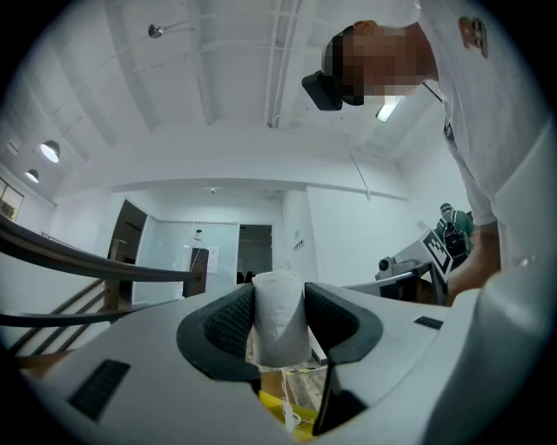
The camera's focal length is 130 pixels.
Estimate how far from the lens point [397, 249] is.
6.0 feet
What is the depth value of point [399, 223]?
6.8 feet
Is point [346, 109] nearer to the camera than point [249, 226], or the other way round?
point [346, 109]
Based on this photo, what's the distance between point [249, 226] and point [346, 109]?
13.0 feet
